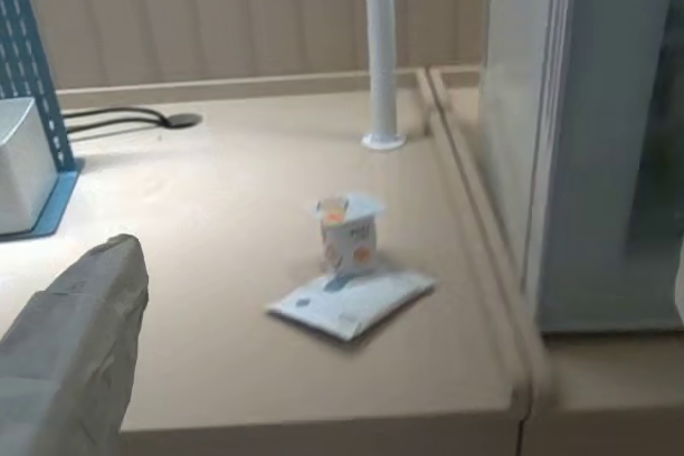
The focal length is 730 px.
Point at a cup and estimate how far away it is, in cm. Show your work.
Location: (345, 211)
Opposite edges: (347, 194), (360, 274)
Span in the image = sqrt((360 - 347)^2 + (274 - 194)^2) = 81 px
True span ≈ 7.5 cm
Depth = focal length * true span / span in the image = 730 * 7.5 / 81 = 67.6 cm
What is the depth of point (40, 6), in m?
1.019
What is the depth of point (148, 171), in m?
0.904
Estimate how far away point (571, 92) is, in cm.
47.7
